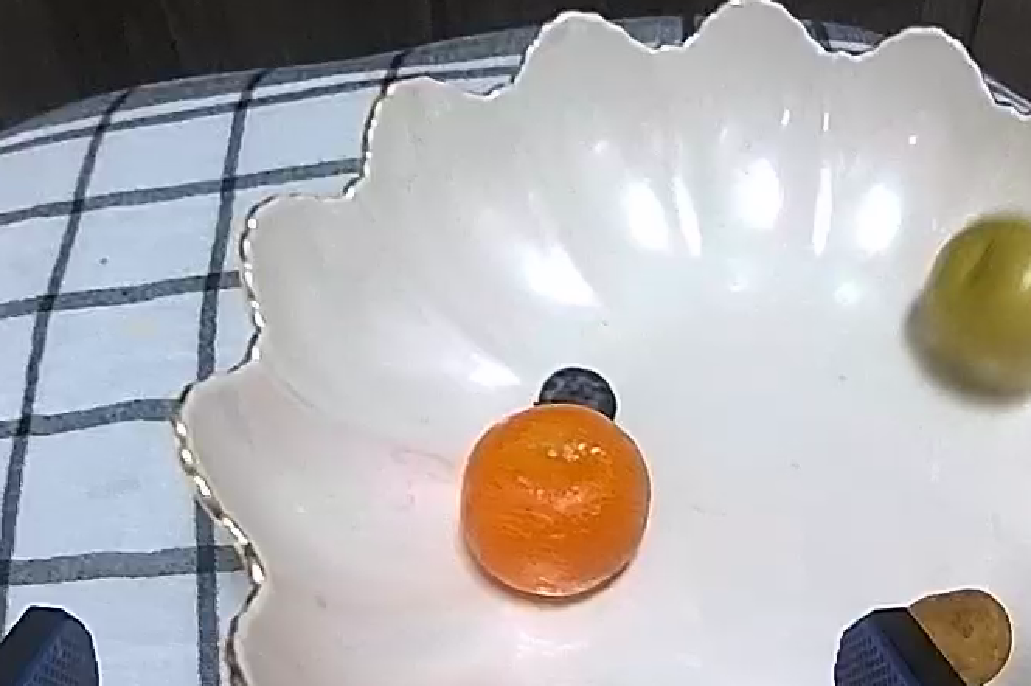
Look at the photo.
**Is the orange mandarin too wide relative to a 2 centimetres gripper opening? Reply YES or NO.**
YES

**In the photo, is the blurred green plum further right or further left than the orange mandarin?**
right

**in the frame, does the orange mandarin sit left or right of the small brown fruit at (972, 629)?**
left

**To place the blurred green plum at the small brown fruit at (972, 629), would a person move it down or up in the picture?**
down

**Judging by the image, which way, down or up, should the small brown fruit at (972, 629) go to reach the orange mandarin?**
up

